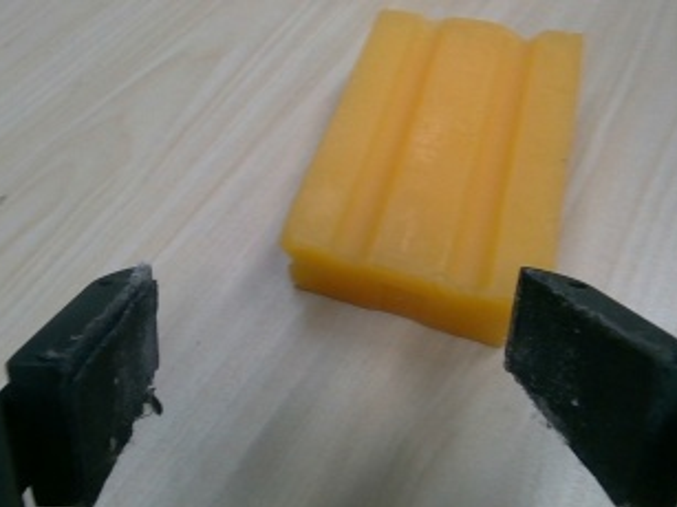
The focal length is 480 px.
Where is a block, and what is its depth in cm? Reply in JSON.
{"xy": [426, 212], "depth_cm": 13.2}
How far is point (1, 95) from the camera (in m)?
0.227
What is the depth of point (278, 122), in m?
0.199
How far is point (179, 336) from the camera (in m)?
0.155
